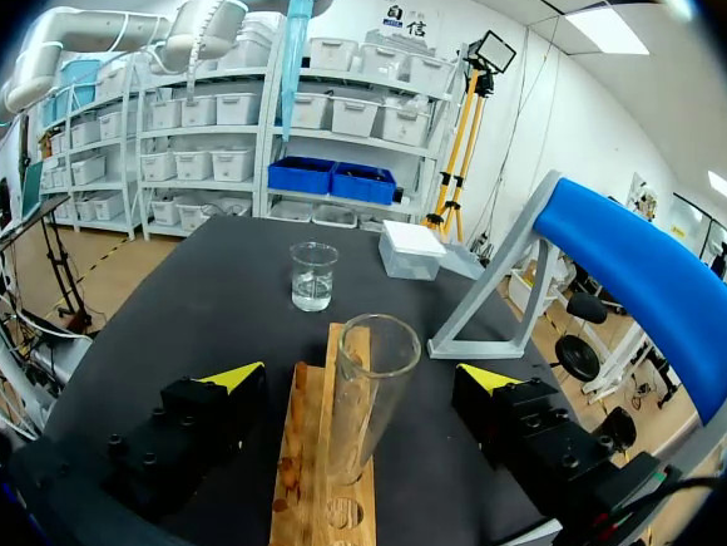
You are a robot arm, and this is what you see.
- depth to the spot at pixel (257,109) (centimeters): 153.7
- additional distance the spot at pixel (473,257) beyond the spot at pixel (582,249) (centimeters): 39.4
- measured distance the spot at pixel (529,124) to the spot at pixel (255,270) (centimeters): 272.0
